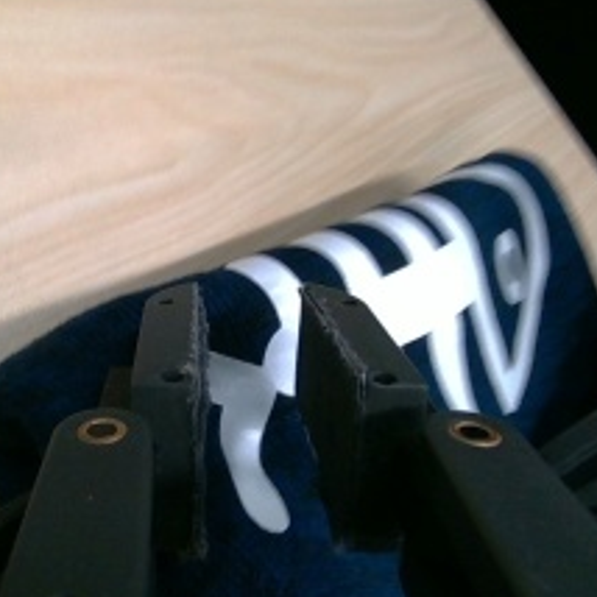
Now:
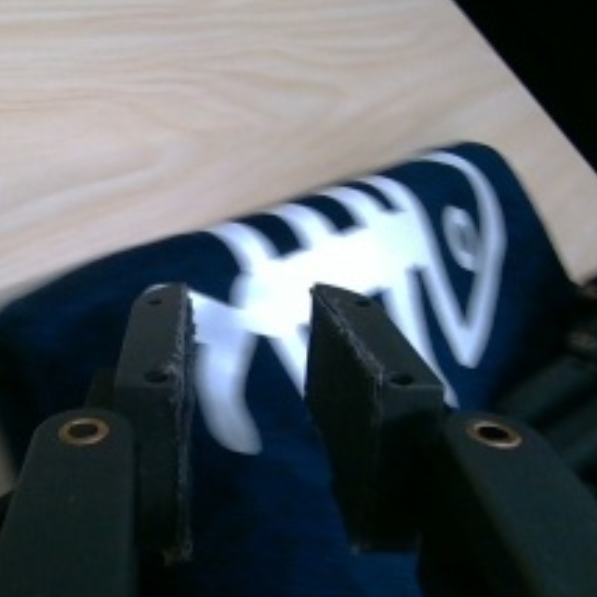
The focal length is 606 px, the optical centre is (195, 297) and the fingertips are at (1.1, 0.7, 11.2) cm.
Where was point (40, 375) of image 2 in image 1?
[39, 434]
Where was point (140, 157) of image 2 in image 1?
[161, 156]
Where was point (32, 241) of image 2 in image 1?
[40, 255]
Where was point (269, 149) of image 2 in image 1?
[296, 150]
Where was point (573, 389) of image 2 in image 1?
out of view
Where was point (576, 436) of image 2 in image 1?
out of view
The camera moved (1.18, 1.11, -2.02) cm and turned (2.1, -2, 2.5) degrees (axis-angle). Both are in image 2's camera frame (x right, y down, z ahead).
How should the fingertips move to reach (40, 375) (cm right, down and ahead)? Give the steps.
Same point in image 1: (39, 434)
Lens distortion: small
With the camera's turn undone = (39, 434) rotated by (-2.1, 2, -2.5) degrees = (67, 463)
Parallax in y = 463 - 375 = 88 px
Pixels from centre = 463 - 297 = 166 px
Depth = (focal length · move down - pixels from centre · move ahead) / parallax = (606 · 1.11 - 166 · (-2.02)) / 88 = (672.66 - (-335.32)) / 88 = 1007.98 / 88 = 11.5 cm
Right of the camera = (x - centre x) · depth / focal length = (40 - 195) · 11.5 / 606 = -2.9 cm
Down from the camera = (y - centre y) · depth / focal length = (375 - 297) · 11.5 / 606 = 1.5 cm
Offset = (right, down, depth) - fingertips = (-2.9, 1.5, 11.5) - (1.1, 0.7, 11.2) = (-4.0, 0.8, 0.3) cm
Would the fingertips close on that exact spot? maybe
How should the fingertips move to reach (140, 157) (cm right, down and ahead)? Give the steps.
Same point in image 1: (161, 156)
Lens distortion: small
With the camera's turn undone = (161, 156) rotated by (-2.1, 2, -2.5) degrees = (177, 181)
Parallax in x = 177 - 140 = 37 px
Pixels from centre = 177 - 195 = -18 px
Depth = (focal length · move right - pixels from centre · move ahead) / parallax = (606 · 1.18 - (-18) · (-2.02)) / 37 = (715.08 - 36.36) / 37 = 678.72 / 37 = 18.3 cm
Right of the camera = (x - centre x) · depth / focal length = (140 - 195) · 18.3 / 606 = -1.7 cm
Down from the camera = (y - centre y) · depth / focal length = (157 - 297) · 18.3 / 606 = -4.2 cm
Offset = (right, down, depth) - fingertips = (-1.7, -4.2, 18.3) - (1.1, 0.7, 11.2) = (-2.8, -4.9, 7.1) cm
Would the fingertips close on that exact spot? no
